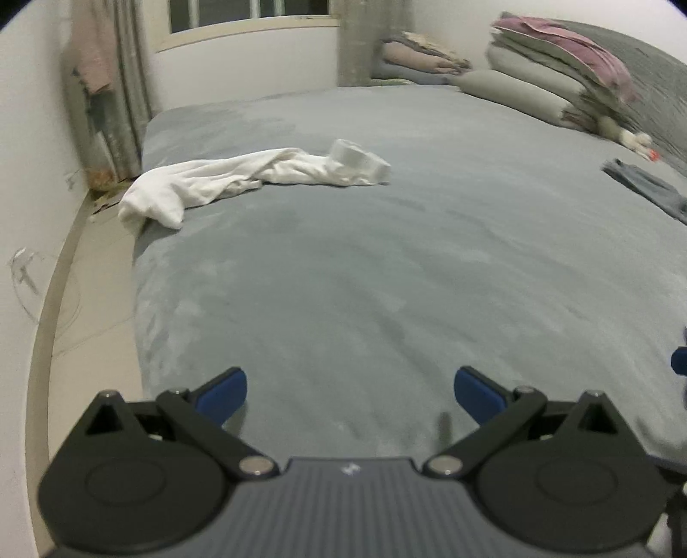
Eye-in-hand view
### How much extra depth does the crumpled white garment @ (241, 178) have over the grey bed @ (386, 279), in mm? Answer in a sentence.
Subtracting the depth of the grey bed @ (386, 279) from that of the crumpled white garment @ (241, 178) gives 119 mm.

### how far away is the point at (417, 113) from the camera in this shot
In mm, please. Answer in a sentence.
The point at (417, 113) has a depth from the camera of 787 mm.

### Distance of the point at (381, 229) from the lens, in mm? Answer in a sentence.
The camera's distance to the point at (381, 229) comes out to 302 mm.

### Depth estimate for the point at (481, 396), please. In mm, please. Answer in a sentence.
The point at (481, 396) is at a depth of 110 mm.

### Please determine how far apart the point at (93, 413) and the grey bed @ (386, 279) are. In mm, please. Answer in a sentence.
Measured in 3D, the distance from the point at (93, 413) to the grey bed @ (386, 279) is 214 mm.

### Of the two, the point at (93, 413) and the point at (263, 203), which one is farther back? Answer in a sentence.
Given the point at (93, 413) and the point at (263, 203), the farther one from the lens is the point at (263, 203).

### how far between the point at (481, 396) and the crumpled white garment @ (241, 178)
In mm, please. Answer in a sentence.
distance from the point at (481, 396) to the crumpled white garment @ (241, 178) is roughly 368 mm

